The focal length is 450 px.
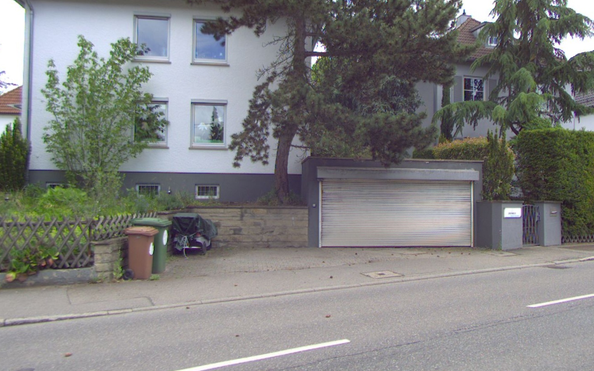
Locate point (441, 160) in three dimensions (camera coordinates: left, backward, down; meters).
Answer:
(-4.48, -13.68, -0.74)

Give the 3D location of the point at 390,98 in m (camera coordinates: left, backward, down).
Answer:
(-4.31, -20.32, -3.85)

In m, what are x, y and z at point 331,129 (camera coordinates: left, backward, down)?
(-0.87, -11.18, -1.36)

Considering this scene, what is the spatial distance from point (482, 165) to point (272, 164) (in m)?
7.00

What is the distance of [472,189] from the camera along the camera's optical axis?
45.0 feet

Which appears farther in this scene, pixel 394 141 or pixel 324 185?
pixel 324 185

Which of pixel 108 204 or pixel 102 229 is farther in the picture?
pixel 108 204

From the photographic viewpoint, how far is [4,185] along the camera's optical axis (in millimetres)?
13239

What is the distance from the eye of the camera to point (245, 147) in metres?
12.2

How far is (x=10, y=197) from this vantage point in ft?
38.8

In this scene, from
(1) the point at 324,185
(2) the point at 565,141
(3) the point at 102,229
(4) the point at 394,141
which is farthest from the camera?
(2) the point at 565,141

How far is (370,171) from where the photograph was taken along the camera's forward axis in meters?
13.2

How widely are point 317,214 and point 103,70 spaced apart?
809cm

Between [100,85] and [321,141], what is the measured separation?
24.3ft

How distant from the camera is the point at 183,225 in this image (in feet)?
36.2

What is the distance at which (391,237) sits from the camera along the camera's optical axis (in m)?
13.5

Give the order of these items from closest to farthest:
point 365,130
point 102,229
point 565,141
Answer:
point 102,229
point 365,130
point 565,141

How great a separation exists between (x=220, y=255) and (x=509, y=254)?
7.41m

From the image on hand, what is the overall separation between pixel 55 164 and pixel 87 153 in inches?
76.0

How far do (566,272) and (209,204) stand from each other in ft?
29.6

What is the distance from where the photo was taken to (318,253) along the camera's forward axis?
11.1 metres

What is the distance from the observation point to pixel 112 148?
47.6ft

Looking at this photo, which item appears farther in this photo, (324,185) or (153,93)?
(153,93)
